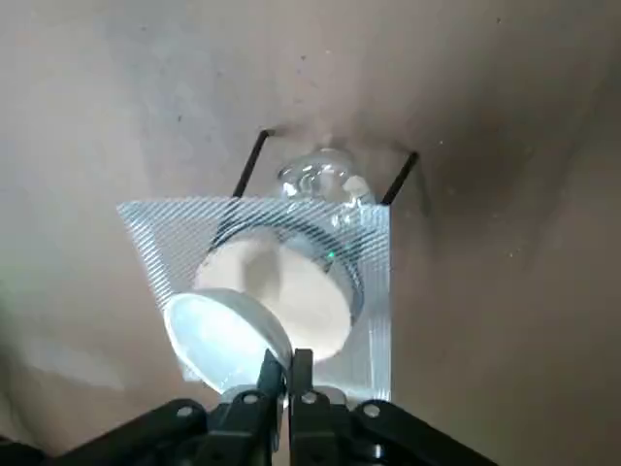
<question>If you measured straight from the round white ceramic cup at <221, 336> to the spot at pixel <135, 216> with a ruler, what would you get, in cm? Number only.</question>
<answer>6.9</answer>
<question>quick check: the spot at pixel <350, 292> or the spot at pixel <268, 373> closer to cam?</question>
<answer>spot at pixel <268, 373></answer>
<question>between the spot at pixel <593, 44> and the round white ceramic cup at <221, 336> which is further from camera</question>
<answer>spot at pixel <593, 44></answer>
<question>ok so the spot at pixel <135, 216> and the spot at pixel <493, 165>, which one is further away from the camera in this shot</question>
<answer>spot at pixel <493, 165></answer>
